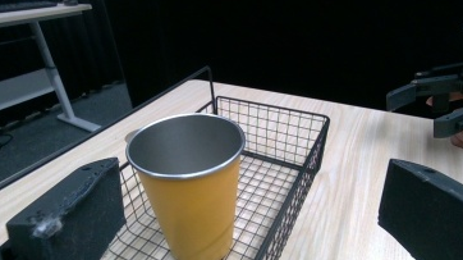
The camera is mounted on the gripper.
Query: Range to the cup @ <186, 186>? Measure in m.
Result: 0.171 m.
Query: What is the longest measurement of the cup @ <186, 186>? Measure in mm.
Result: Roughly 120 mm at its longest.
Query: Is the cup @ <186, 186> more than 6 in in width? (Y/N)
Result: N
